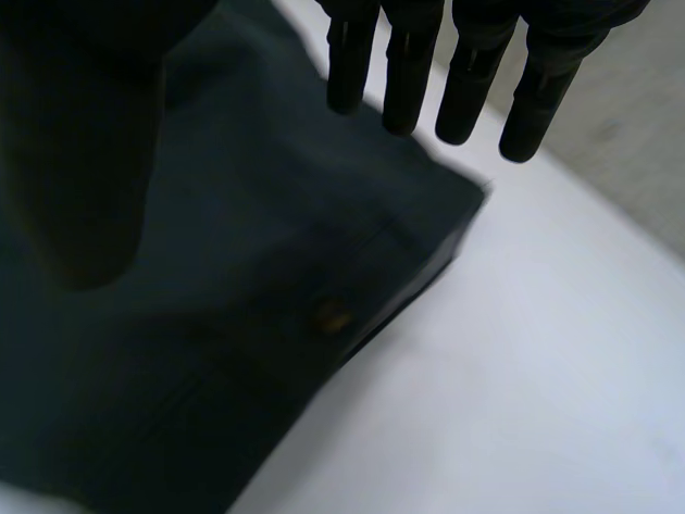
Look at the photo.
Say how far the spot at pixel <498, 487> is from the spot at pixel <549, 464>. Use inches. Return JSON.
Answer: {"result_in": 1.9}
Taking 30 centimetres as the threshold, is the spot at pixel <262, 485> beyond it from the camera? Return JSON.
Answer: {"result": false}
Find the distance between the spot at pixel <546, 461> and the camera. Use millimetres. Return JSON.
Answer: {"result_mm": 255}
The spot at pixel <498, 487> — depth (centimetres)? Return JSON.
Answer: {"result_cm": 22.8}
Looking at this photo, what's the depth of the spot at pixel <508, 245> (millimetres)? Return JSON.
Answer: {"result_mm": 403}
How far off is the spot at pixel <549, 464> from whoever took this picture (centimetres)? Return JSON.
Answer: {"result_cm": 25.5}
